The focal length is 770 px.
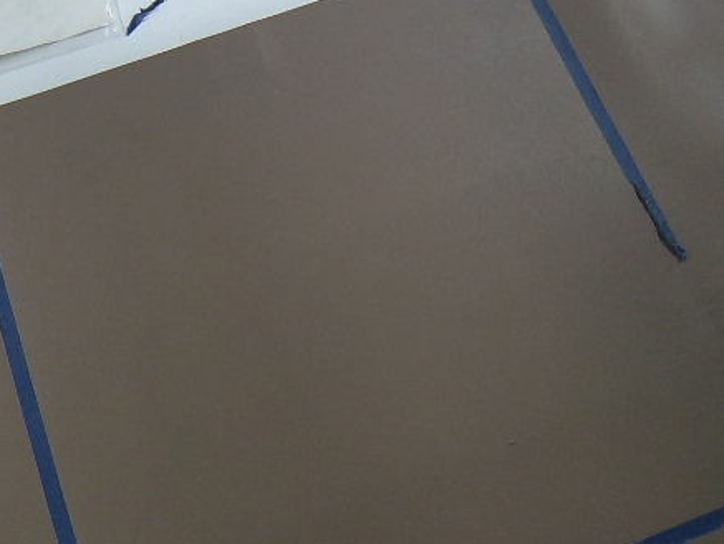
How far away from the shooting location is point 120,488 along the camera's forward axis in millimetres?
432

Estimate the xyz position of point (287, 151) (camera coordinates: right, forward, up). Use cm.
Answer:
(-4.9, 50.4, 7.8)

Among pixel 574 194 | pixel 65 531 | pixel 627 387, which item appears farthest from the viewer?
pixel 574 194

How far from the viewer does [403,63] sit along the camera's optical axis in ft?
1.733

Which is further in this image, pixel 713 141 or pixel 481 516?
pixel 713 141

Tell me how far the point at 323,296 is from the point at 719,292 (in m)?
0.243

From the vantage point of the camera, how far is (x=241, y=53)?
1.718ft

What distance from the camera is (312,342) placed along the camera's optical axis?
1.528 feet

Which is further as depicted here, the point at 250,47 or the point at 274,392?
the point at 250,47

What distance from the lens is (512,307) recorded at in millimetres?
480

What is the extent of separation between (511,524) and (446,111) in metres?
0.263

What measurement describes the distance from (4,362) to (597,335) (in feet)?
1.179

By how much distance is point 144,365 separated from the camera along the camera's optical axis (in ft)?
1.492

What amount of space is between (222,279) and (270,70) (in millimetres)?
150

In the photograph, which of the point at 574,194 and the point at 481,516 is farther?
the point at 574,194

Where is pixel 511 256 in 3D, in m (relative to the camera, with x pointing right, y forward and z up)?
(0.093, 0.491, 0.010)

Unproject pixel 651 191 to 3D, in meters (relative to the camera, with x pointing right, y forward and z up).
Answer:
(0.184, 0.510, 0.051)

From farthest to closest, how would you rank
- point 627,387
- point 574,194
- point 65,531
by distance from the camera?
point 574,194, point 627,387, point 65,531

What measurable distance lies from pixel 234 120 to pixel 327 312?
145 millimetres

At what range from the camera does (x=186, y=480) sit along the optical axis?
43.6 centimetres

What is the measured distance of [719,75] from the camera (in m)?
0.539

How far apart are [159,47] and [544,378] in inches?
16.02

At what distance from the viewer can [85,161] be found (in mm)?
493
